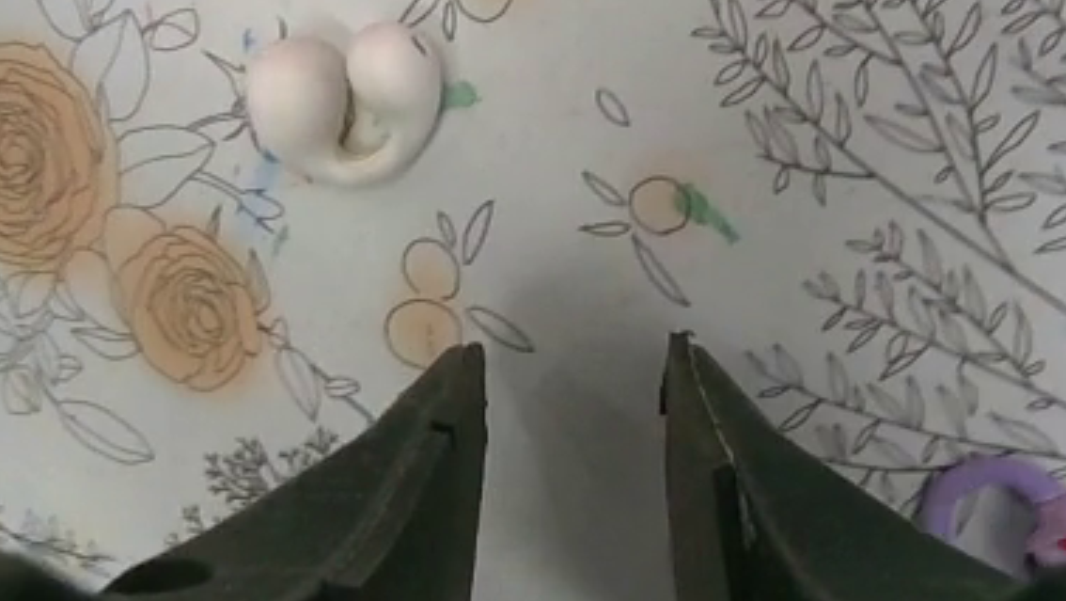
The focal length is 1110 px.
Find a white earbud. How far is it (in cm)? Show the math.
Position in the image: (348, 117)
Opposite edges: (337, 50), (359, 183)
Size in the image = √((359 − 337)² + (183 − 50)²) = 135 px
True size ≈ 2.0 cm
Distance from the camera = focal length × true size / size in the image = 1110 × 2.0 / 135 = 16.4 cm
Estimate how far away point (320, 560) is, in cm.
7.9
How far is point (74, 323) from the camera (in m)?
0.189
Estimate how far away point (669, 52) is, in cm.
14.7
